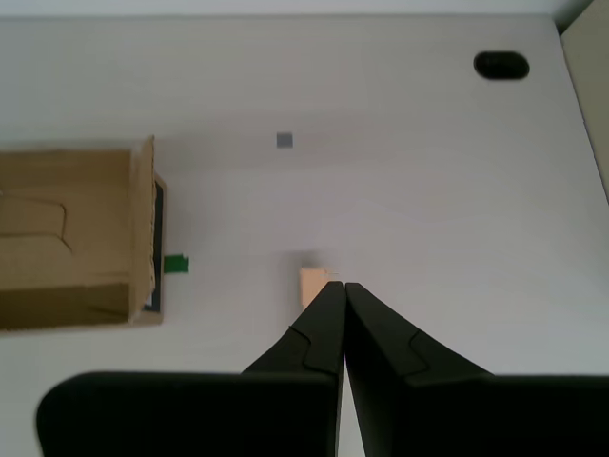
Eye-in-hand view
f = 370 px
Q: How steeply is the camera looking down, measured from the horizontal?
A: 75 deg
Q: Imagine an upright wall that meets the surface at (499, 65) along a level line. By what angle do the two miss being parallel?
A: 89 deg
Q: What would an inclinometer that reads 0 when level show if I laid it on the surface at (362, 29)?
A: 0 deg
